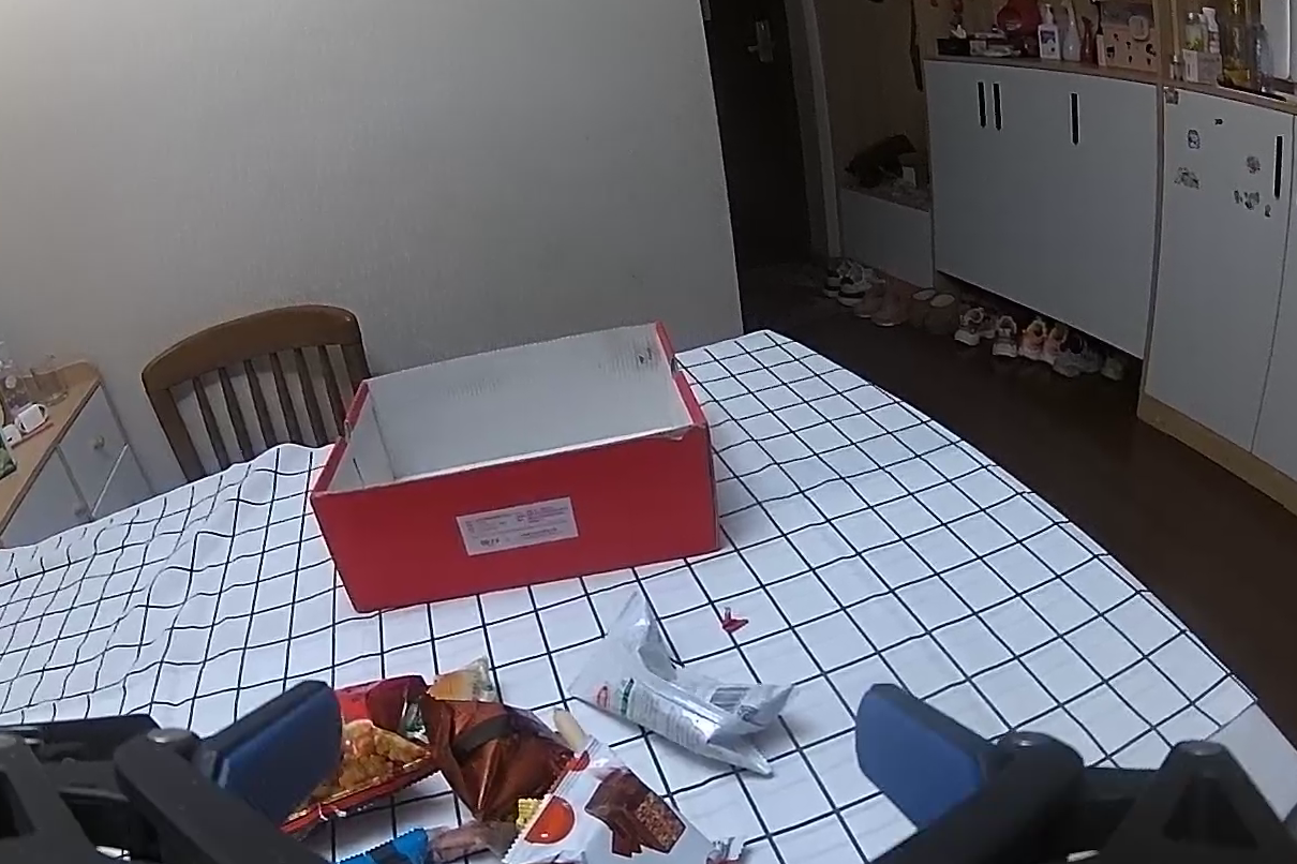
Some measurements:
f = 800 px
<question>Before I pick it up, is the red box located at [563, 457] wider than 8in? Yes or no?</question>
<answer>Yes.</answer>
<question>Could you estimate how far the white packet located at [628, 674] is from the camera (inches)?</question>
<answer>The white packet located at [628, 674] sits about 17.3in away.</answer>
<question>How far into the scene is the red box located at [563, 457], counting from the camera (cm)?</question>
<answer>It's 52.1cm away.</answer>
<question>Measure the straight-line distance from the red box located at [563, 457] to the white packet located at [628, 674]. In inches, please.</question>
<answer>Straight line: 6.1in.</answer>
